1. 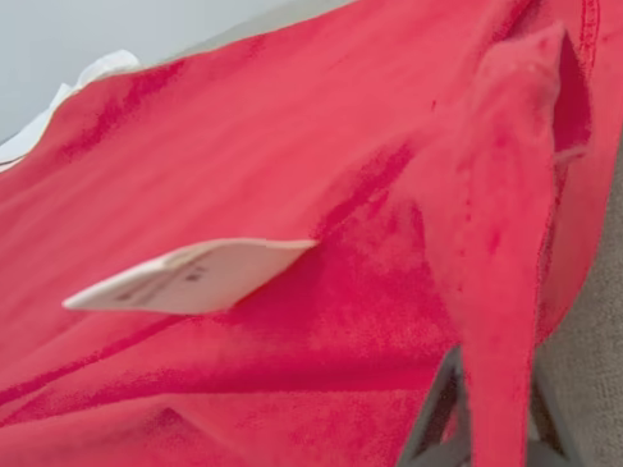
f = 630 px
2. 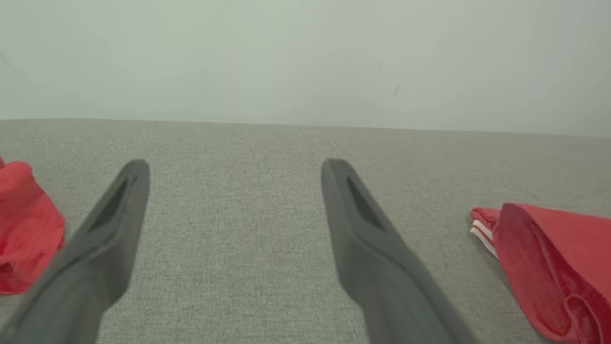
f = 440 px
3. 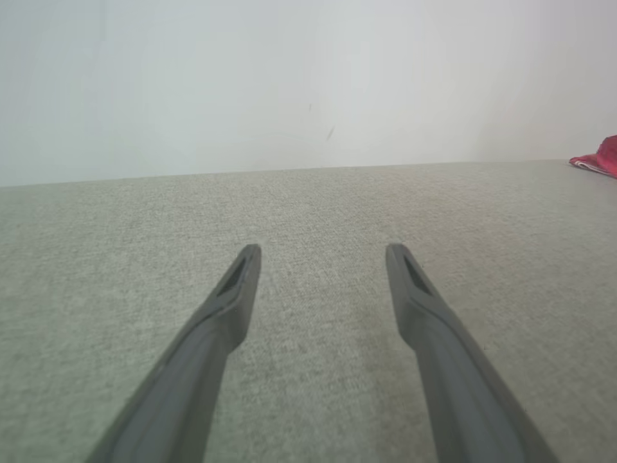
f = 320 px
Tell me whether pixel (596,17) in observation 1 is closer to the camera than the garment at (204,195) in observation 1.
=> Yes
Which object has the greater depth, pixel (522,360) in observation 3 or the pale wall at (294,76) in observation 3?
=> The pale wall at (294,76) in observation 3
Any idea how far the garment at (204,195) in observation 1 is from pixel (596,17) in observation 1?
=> 15.1 cm
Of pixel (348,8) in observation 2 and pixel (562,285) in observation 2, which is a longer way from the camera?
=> Pixel (348,8) in observation 2
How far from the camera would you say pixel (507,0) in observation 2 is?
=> 64.6 cm
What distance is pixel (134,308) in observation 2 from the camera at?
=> 24.4 cm
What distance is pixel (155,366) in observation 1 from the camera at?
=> 18.6 cm
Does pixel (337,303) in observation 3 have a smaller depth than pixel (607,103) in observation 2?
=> Yes
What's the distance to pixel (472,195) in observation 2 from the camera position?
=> 39.4 cm
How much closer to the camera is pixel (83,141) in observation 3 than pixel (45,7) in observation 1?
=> 26.7 cm
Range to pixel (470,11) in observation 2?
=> 64.5 cm
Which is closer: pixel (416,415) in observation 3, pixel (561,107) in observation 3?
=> Pixel (416,415) in observation 3
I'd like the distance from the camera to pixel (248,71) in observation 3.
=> 38.7 cm
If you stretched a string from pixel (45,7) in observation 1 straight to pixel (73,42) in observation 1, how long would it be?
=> 3.4 cm
